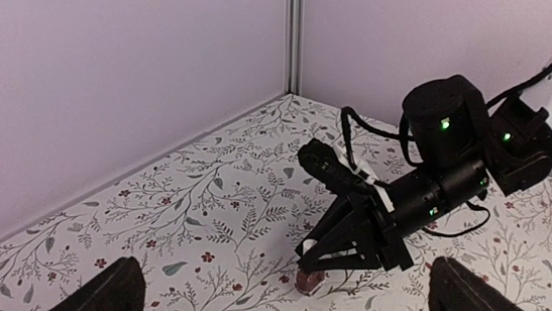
fingertips to the small bottle seen at <311, 280> under 57 centimetres? (yes/no) Answer: yes
